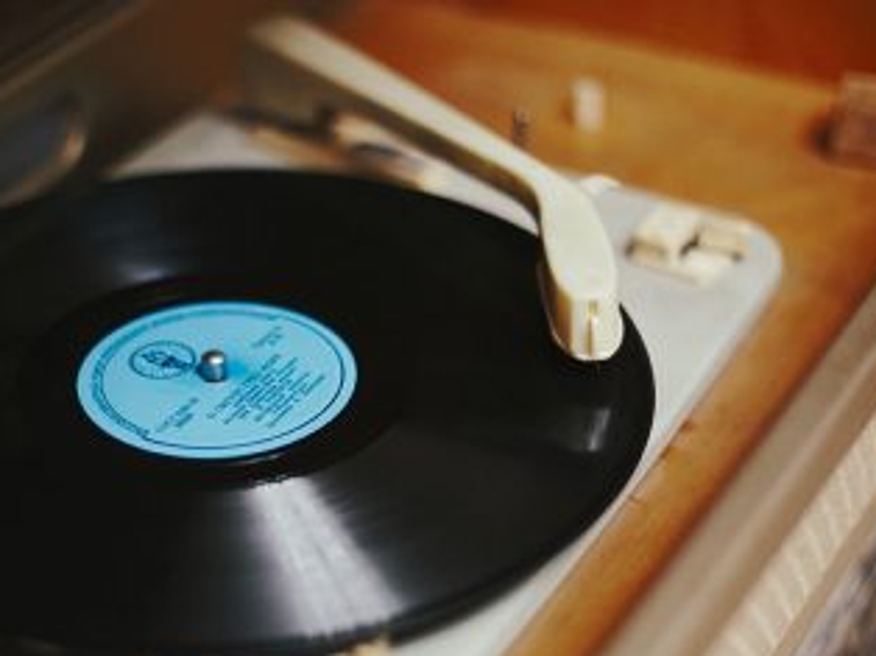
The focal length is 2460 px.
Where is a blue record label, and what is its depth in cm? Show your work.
Location: (216, 381)
Opposite edges: (79, 386), (355, 372)
Size in the image = √((355 − 79)² + (386 − 372)²) = 276 px
Real size ≈ 9.5 cm
Distance from the camera = focal length × real size ÷ size in the image = 2460 × 9.5 ÷ 276 = 84.7 cm
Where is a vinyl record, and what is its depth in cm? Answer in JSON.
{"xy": [202, 422], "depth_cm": 82.8}
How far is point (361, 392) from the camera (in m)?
0.83
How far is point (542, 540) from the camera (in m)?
0.77
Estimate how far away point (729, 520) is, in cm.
75.2
